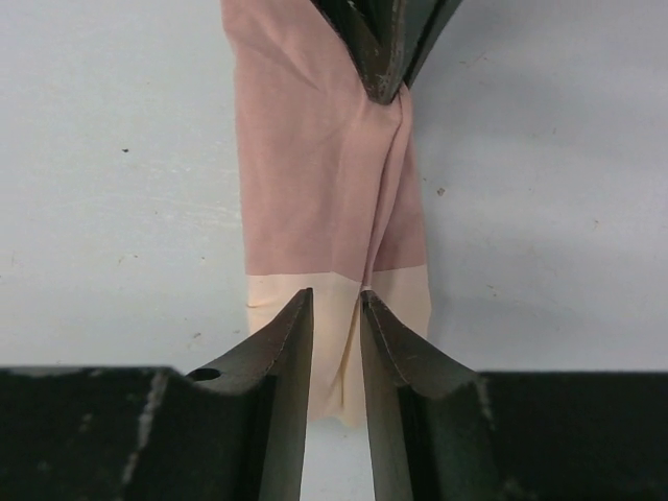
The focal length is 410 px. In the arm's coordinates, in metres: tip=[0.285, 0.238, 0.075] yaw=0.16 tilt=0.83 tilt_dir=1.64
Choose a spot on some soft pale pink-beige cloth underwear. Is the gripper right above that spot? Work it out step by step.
Soft pale pink-beige cloth underwear: pixel (332, 216)
Spot straight below the gripper: (328, 284)
Offset right in the image ~ 0.002 m
Offset up in the image ~ 0.031 m
Image right, in the arm's axes = (cos(yaw), sin(yaw)) = (cos(0.16), sin(0.16)) = (0.987, 0.159)
Image up, in the arm's axes = (-sin(yaw), cos(yaw)) = (-0.159, 0.987)
Move = offset right * image right + offset up * image up = 0.002 * (0.987, 0.159) + 0.031 * (-0.159, 0.987) = (-0.003, 0.031) m
Target = tip + move = (0.285, 0.238) + (-0.003, 0.031) = (0.282, 0.269) m
Distance to move = sqrt((-0.003)**2 + 0.031**2) = 0.031 m
Lined up (within 0.02 m)? 0.031 >= 0.02, so no
